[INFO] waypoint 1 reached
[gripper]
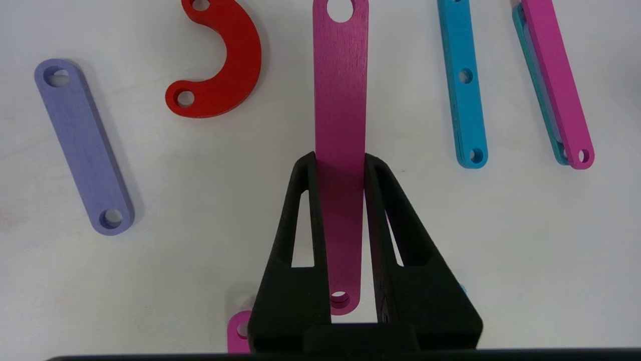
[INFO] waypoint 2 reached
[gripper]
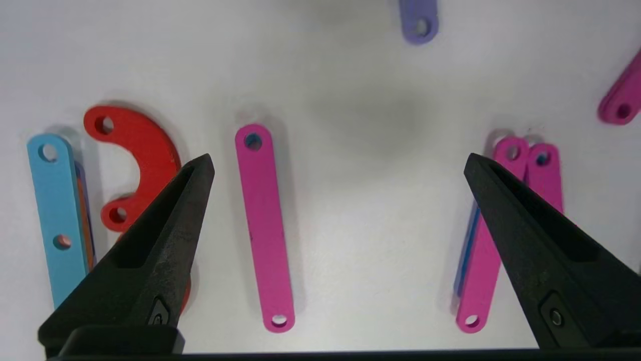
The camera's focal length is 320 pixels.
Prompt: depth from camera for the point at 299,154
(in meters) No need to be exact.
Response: I'd estimate 0.19m.

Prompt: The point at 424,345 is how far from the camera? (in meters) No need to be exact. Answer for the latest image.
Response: Looks like 0.23m.

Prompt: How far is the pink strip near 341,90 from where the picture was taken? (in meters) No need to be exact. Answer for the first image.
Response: 0.11m from the camera.

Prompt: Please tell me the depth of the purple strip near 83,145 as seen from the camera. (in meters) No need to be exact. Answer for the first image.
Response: It's 0.15m away.

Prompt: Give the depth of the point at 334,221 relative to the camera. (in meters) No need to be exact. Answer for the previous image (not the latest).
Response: Around 0.13m.

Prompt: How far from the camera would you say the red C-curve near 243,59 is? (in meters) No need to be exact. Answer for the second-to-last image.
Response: 0.17m.

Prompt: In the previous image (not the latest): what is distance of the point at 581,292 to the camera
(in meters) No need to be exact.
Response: Maybe 0.23m.

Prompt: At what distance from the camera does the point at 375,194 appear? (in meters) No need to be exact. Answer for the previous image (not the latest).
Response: It's 0.10m away.

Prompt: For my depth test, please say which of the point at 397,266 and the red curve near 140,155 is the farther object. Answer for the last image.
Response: The point at 397,266 sits farther back.

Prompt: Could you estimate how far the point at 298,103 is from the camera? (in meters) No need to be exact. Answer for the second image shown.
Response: The camera is 0.18m from the point at 298,103.

